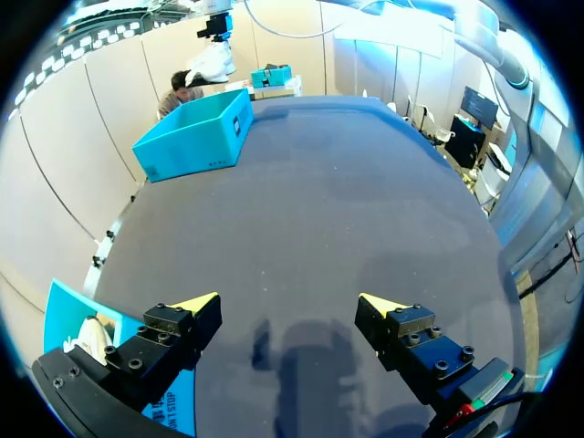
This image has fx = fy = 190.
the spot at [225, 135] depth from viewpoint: 404 mm
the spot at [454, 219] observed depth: 307 mm
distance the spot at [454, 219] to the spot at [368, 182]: 222 mm
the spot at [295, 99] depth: 833 mm
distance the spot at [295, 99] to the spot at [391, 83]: 1596 mm
